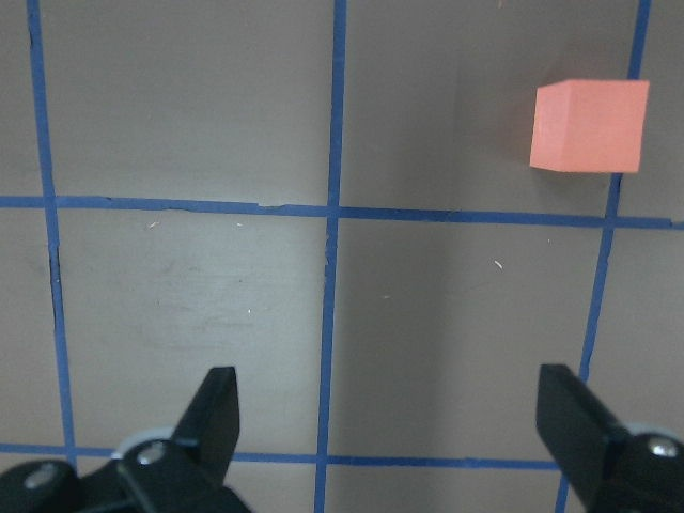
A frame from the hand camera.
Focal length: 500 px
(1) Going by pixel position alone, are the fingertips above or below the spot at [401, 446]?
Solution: Above
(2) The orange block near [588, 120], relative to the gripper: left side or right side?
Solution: Right
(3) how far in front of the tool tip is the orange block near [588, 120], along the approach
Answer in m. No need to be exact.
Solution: Approximately 0.22 m
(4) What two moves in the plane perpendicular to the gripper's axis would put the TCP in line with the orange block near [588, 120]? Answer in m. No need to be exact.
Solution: Right by 0.15 m, up by 0.09 m
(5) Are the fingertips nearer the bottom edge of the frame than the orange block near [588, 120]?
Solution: Yes
